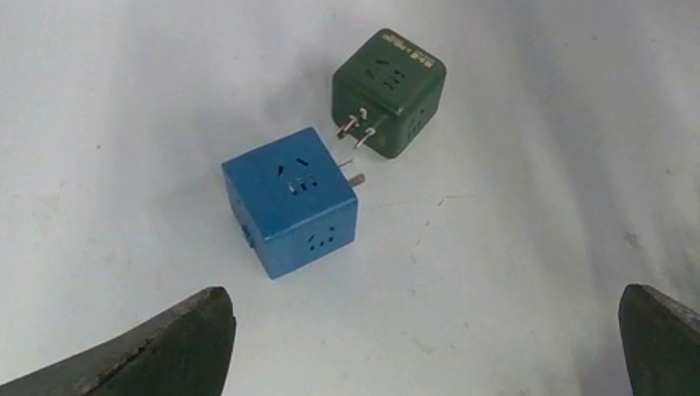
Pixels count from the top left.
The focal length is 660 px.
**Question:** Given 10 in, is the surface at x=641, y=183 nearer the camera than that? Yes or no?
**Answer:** No.

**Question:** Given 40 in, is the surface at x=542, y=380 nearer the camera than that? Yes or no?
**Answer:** Yes.

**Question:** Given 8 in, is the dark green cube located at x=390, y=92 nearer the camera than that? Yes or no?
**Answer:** No.

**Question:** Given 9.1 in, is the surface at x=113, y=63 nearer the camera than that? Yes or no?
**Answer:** No.

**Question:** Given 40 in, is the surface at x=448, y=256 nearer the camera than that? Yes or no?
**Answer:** Yes.

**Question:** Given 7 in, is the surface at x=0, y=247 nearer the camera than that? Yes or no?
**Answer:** No.

